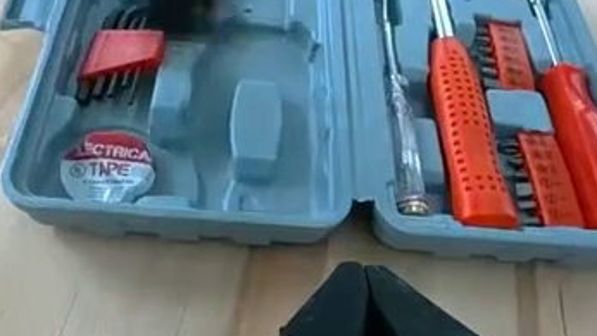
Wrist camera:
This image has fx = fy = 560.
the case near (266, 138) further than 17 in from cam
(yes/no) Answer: no
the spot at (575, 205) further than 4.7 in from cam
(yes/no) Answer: yes
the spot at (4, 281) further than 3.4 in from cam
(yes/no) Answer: yes
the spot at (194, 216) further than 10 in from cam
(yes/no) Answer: no
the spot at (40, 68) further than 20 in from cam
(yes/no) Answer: no
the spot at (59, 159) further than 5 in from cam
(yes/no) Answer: yes
